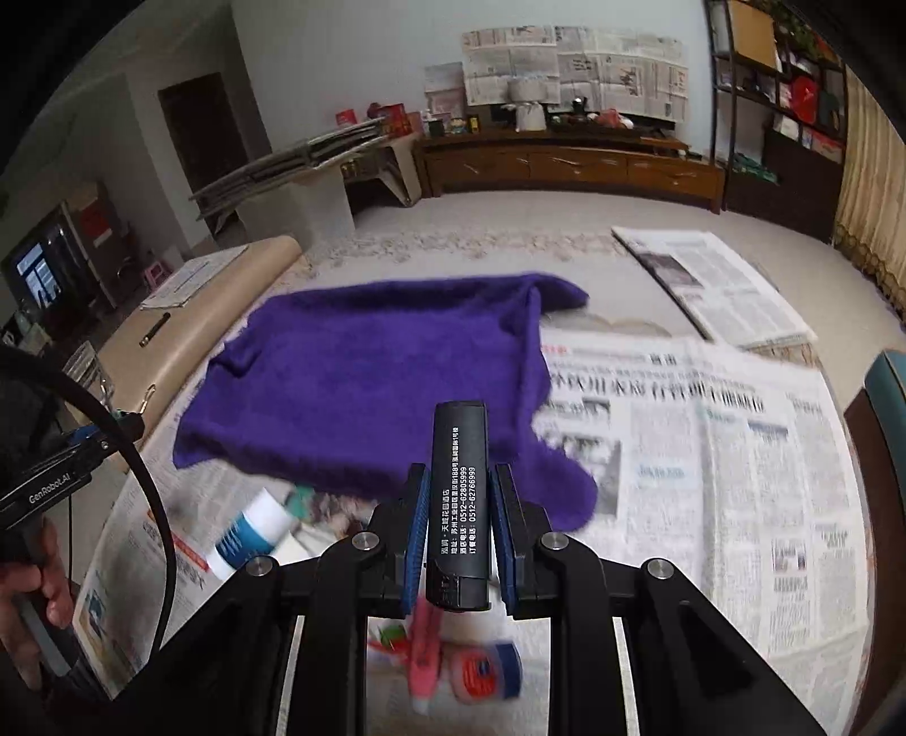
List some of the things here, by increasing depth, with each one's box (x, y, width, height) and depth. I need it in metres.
pink tube: [408, 596, 35, 118]; 0.143 m
white blue bottle: [207, 489, 90, 91]; 0.193 m
purple towel: [173, 273, 424, 257]; 0.303 m
newspaper: [613, 227, 204, 122]; 0.311 m
newspaper: [140, 245, 107, 64]; 0.522 m
wooden tv cabinet: [413, 129, 311, 84]; 1.667 m

